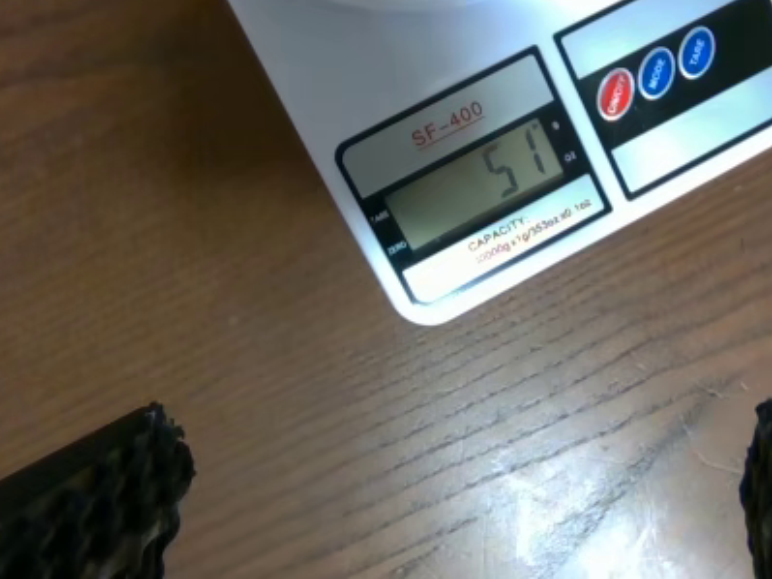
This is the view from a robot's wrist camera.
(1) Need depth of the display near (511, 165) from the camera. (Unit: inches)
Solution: about 7.4 in
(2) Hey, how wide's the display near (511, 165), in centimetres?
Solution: about 1.8 cm
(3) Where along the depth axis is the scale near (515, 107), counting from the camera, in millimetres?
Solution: about 186 mm
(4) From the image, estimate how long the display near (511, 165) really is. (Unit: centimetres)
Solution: about 5.1 cm
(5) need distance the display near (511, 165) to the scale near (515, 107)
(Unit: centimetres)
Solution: about 1.7 cm
